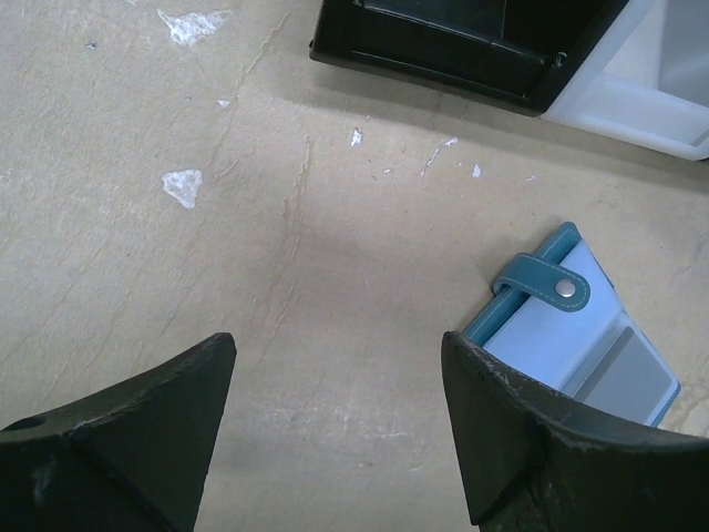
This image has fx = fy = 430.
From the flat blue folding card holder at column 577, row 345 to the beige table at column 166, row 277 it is 0.23 m.
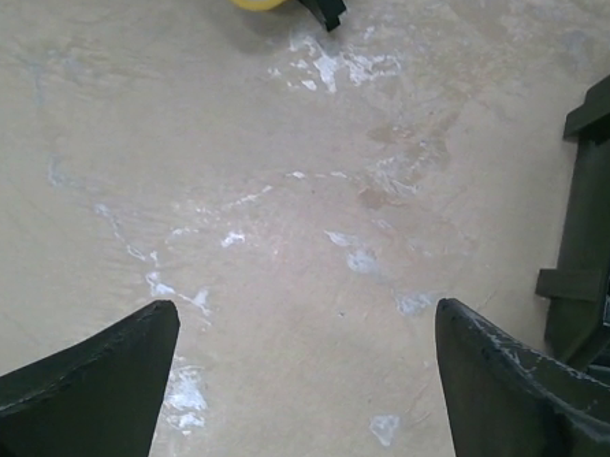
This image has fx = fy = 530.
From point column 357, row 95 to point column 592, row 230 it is 0.14 m.
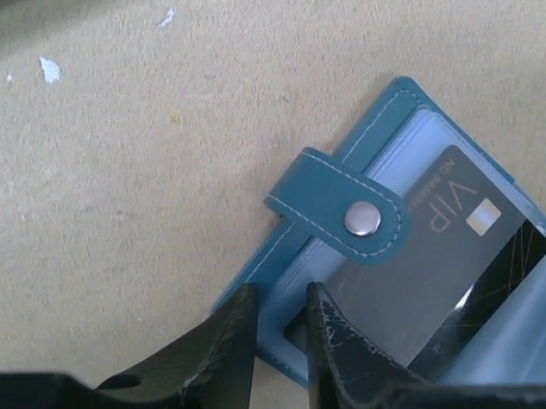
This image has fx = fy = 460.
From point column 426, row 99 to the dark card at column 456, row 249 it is 0.05 m.
